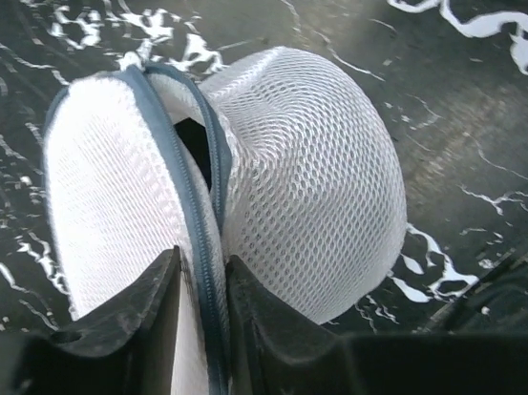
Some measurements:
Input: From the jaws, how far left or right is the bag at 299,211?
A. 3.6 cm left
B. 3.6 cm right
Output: B
